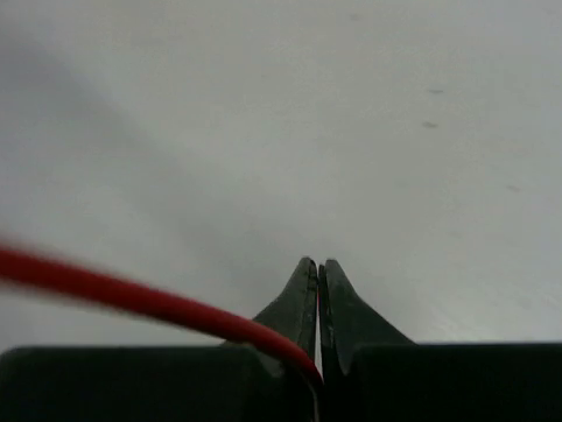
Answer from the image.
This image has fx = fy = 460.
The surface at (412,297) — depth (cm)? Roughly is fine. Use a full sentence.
In camera coordinates, the surface at (412,297) has a depth of 28 cm.
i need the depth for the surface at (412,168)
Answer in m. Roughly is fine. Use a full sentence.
In this image, the depth of the surface at (412,168) is roughly 0.30 m.
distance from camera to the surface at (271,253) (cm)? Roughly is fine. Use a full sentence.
In camera coordinates, the surface at (271,253) has a depth of 31 cm.
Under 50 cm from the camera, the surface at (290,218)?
Yes
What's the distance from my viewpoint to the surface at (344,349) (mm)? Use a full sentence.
From the viewpoint of this photo, the surface at (344,349) is 77 mm away.
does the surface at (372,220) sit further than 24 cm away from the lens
Yes
